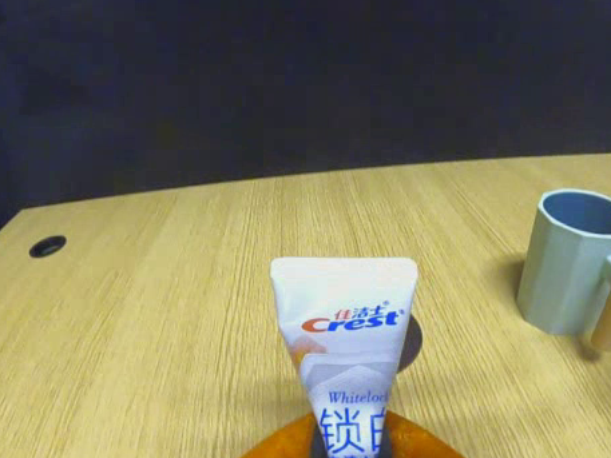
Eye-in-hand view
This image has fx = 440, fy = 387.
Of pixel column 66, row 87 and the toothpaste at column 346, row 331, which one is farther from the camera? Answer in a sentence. Of the toothpaste at column 346, row 331 and pixel column 66, row 87, the camera is farther from pixel column 66, row 87.
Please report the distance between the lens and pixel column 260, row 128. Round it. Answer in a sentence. The range from the camera to pixel column 260, row 128 is 52 cm.
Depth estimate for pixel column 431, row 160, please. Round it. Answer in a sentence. The camera sees pixel column 431, row 160 at a depth of 57 cm.
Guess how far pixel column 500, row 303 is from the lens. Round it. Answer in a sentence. The camera is separated from pixel column 500, row 303 by 33 cm.
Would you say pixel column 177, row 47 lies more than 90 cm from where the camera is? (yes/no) no
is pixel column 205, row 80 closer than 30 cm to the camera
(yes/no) no
